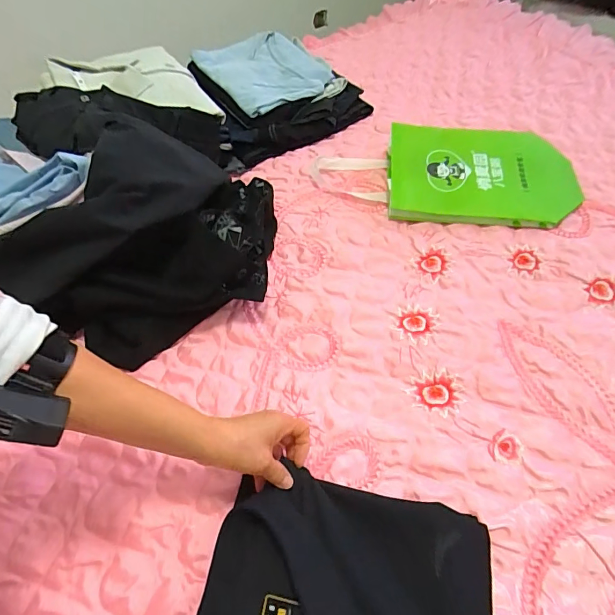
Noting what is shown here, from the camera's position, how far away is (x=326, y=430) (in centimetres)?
49.5

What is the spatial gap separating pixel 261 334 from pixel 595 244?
21.28 inches

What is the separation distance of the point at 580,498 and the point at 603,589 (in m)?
0.079

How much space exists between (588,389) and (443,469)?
21.6 centimetres

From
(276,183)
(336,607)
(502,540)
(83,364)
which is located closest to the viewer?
(83,364)

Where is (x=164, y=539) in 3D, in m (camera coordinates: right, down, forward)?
(-0.150, 0.244, 0.439)

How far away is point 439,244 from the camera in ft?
2.184

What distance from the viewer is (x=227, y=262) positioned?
56.4 centimetres

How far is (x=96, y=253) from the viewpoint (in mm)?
535

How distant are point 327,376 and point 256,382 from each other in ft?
0.303

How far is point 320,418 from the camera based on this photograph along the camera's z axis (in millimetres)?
505

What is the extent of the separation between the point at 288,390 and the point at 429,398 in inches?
6.93

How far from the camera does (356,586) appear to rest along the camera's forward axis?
38.9 cm

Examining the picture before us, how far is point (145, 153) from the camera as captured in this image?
0.538 m

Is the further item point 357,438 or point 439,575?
point 357,438

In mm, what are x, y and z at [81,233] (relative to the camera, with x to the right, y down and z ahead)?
(-284, -92, 523)

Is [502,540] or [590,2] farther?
[590,2]

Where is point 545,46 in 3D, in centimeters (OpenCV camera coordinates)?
(61.1, -67.0, 107.2)

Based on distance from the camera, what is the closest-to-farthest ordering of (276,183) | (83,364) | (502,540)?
(83,364) → (502,540) → (276,183)

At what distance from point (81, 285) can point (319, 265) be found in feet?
1.100

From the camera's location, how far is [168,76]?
78.2cm

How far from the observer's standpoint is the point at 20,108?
2.274 feet

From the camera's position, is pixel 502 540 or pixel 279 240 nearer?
pixel 502 540
